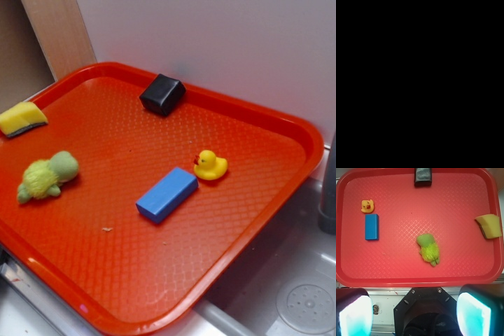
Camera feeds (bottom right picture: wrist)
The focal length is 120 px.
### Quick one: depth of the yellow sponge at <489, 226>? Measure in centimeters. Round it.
26cm

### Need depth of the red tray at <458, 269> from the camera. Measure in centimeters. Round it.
28cm

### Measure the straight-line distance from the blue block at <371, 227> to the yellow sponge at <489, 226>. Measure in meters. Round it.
0.27m

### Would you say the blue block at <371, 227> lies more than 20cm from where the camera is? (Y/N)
Y

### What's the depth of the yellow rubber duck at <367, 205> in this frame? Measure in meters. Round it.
0.26m

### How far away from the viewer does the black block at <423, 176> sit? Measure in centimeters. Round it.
27cm

